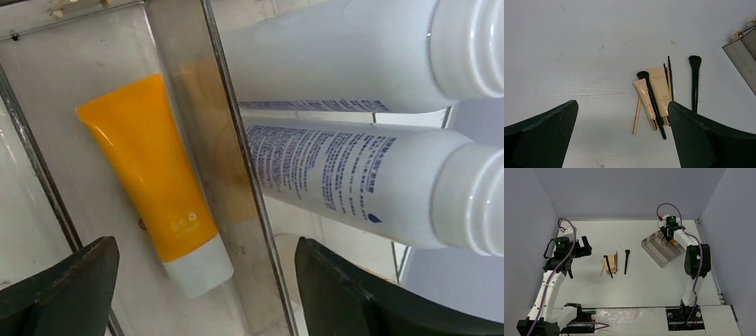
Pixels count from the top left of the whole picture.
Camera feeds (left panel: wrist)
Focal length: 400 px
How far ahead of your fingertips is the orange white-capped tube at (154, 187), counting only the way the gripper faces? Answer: 1.9 inches.
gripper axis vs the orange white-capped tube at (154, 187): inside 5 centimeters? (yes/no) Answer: Yes.
